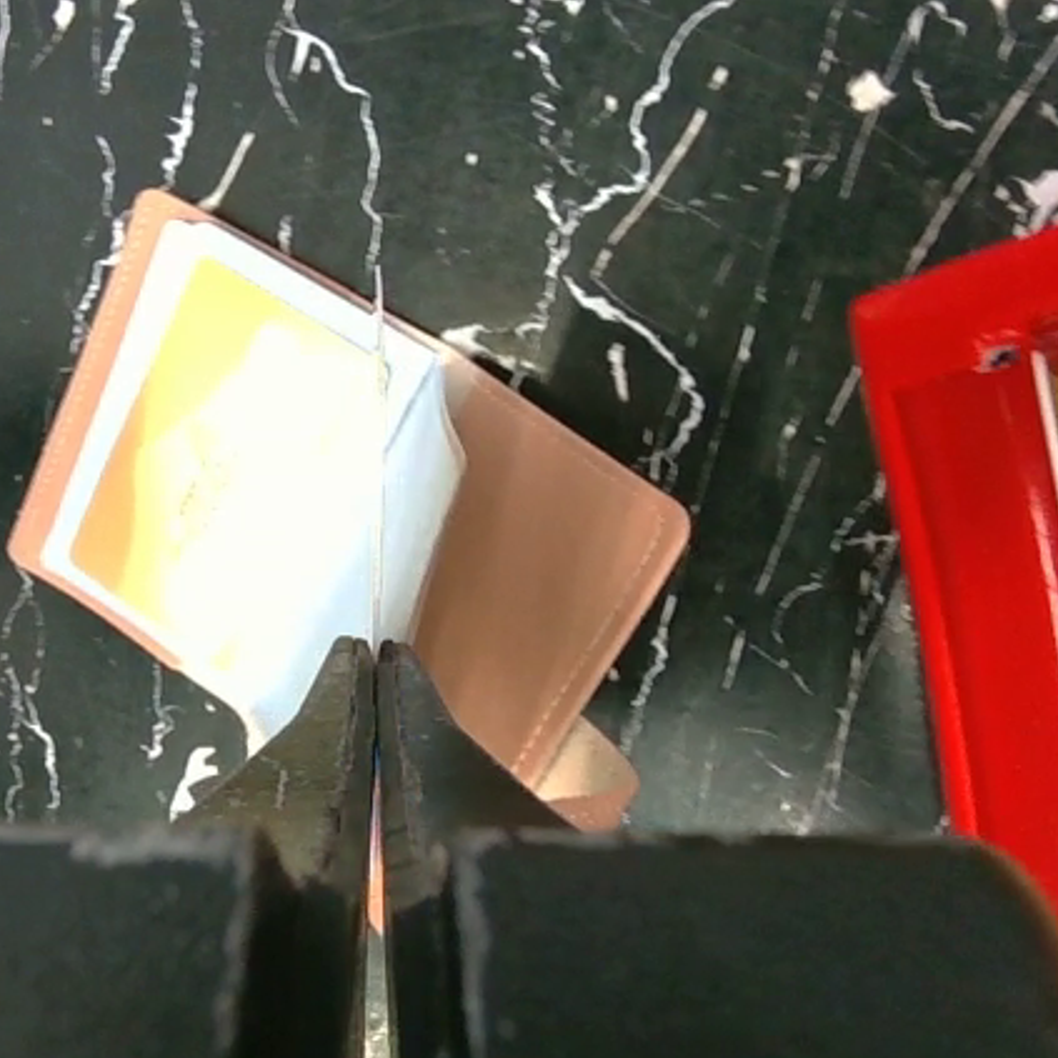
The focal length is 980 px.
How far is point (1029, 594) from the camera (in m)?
0.136
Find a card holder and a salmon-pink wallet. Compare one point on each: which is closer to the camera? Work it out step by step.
Card holder: pixel (561, 546), depth ≈ 20.0 cm
Salmon-pink wallet: pixel (221, 441), depth ≈ 22.7 cm
Comparison: 20.0 < 22.7
Closer: card holder
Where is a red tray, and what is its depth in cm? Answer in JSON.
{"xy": [956, 341], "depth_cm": 13.4}
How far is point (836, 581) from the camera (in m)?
0.186
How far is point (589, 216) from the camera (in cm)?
19.6
